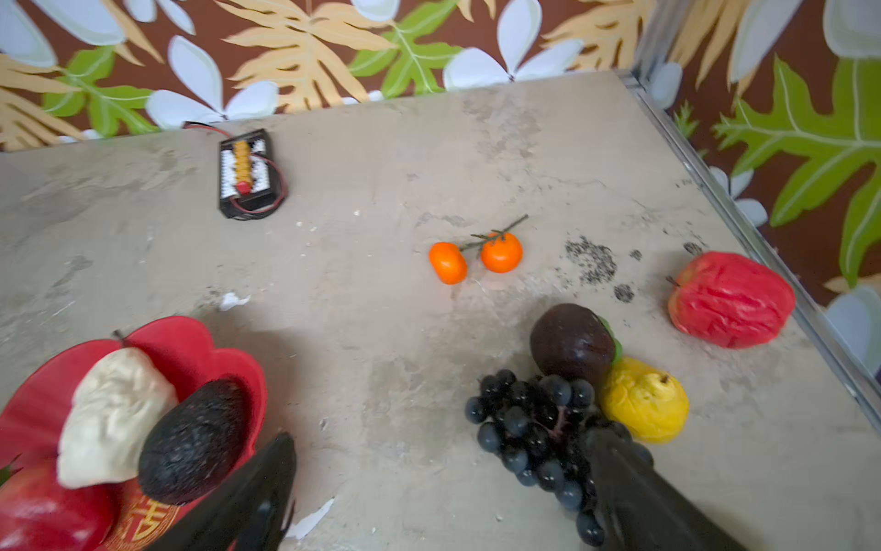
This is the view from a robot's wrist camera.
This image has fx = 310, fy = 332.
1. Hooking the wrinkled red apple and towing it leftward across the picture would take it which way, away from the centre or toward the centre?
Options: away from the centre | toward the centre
toward the centre
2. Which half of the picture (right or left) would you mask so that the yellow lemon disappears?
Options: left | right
right
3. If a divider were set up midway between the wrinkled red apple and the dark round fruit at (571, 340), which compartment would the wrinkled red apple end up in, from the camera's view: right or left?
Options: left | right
right
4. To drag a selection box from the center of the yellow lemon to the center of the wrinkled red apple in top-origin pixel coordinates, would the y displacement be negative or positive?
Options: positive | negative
negative
